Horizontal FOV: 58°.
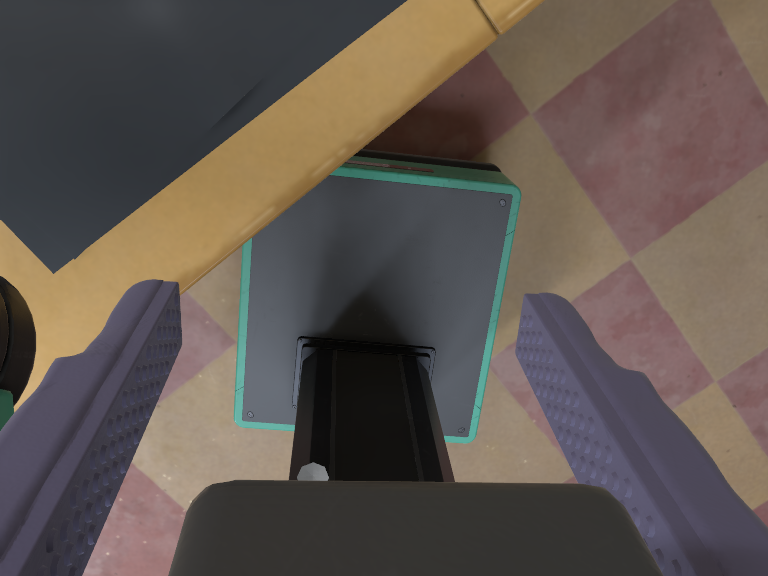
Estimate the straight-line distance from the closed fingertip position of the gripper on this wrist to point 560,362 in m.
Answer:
0.052

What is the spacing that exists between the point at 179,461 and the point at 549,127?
3.161 ft

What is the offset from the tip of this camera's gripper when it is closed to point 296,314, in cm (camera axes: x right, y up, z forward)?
(-12.5, -3.3, 88.5)

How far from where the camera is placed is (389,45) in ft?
1.460

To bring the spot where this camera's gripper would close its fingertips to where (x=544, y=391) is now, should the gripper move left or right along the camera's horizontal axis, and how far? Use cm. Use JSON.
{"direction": "right", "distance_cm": 4.1}

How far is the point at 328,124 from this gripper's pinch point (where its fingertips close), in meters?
0.315

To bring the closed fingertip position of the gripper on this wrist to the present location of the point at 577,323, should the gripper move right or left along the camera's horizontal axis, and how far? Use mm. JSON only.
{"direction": "right", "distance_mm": 50}

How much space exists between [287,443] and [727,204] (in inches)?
37.79

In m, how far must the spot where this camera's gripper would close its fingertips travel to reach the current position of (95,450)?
0.075

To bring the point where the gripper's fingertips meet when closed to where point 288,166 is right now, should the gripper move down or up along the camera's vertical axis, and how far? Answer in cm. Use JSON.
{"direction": "up", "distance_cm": 8.9}

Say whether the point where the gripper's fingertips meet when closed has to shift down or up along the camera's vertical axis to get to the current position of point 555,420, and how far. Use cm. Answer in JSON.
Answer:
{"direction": "down", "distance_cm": 2.0}

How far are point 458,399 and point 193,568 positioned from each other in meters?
1.099

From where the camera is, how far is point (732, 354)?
1399 millimetres

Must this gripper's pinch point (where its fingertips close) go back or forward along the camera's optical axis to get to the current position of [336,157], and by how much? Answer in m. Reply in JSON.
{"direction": "forward", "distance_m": 0.300}

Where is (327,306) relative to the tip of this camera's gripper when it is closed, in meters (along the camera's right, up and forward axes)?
(-0.078, -0.021, 0.883)

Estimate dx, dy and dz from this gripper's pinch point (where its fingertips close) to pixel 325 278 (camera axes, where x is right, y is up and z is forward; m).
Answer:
(-0.079, 0.021, 0.867)

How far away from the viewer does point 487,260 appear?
3.413 feet

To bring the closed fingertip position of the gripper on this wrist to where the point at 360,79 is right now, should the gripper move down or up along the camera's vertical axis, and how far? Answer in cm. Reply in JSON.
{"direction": "up", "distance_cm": 14.2}

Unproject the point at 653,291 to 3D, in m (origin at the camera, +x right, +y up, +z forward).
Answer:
(0.517, -0.007, 1.340)

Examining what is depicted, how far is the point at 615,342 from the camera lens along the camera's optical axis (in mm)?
1374
